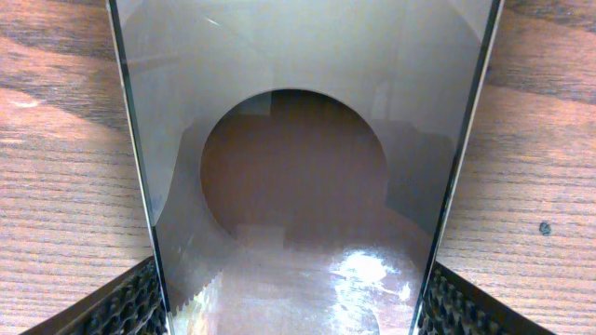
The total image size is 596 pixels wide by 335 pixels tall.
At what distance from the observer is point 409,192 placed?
0.082m

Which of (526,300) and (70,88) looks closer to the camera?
(70,88)

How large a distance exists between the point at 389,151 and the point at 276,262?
0.046 metres

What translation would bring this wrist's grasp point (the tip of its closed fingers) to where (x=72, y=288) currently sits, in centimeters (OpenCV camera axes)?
(-7.7, 0.8, 0.7)

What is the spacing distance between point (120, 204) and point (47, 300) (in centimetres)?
5.2

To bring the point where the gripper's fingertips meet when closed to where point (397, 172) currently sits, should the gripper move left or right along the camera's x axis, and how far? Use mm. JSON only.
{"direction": "right", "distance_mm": 26}

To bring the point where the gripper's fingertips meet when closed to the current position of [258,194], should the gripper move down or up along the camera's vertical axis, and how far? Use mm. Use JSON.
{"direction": "up", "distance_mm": 26}

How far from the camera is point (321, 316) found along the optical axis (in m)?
0.097

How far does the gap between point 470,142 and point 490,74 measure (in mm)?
17

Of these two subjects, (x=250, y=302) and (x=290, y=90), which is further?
(x=250, y=302)

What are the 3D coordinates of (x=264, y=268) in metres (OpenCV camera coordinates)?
(-0.011, 0.030, 0.091)

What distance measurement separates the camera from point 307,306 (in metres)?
0.096

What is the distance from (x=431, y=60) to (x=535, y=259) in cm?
7.3

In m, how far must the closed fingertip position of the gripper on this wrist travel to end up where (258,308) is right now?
0.017

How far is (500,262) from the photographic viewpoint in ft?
0.310

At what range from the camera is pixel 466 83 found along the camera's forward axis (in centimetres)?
7.3

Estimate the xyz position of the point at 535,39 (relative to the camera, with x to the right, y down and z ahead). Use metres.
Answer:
(0.055, -0.030, 0.070)

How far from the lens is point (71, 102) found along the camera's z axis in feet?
0.253

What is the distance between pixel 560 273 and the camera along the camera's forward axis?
96 millimetres

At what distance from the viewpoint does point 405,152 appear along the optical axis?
0.078 meters

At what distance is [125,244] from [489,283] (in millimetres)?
118

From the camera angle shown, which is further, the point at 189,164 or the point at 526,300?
the point at 526,300

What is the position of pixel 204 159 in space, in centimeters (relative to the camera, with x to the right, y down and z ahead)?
(-2.5, -0.2, 7.9)

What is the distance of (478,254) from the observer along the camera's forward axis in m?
0.093
